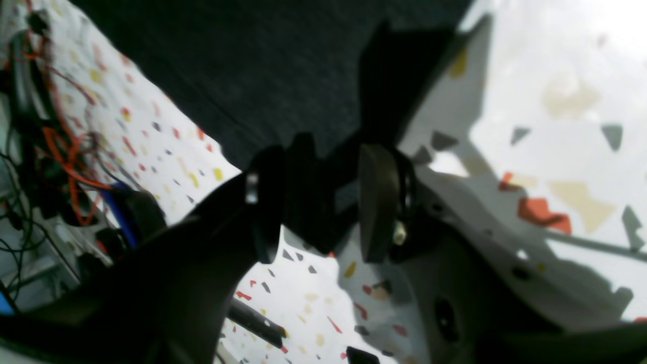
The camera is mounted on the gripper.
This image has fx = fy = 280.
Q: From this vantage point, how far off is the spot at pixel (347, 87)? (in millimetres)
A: It's 108 millimeters away.
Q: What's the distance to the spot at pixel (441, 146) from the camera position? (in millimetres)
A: Roughly 99 millimeters.
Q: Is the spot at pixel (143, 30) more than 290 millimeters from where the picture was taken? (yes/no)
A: No
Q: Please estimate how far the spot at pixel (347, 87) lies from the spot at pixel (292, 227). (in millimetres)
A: I get 88 millimeters.
